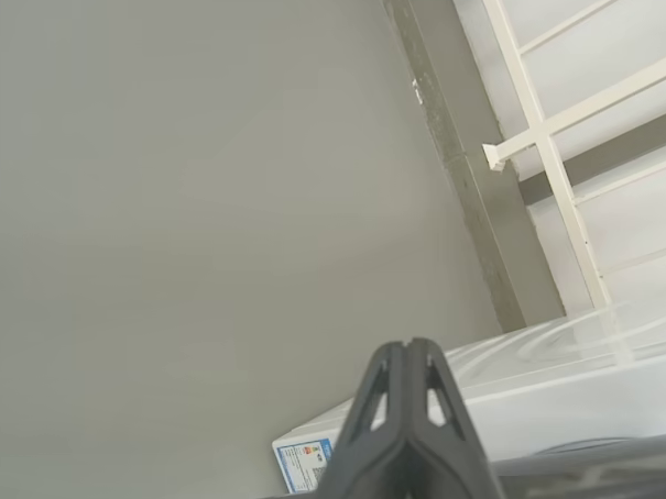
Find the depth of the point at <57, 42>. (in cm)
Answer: 69.6 cm.
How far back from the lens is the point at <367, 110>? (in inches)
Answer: 41.7 in.
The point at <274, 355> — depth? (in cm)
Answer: 76.3 cm.
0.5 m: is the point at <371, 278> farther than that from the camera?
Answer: Yes.
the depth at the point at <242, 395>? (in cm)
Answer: 71.5 cm.
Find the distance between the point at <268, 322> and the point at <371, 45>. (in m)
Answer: 0.662 m.
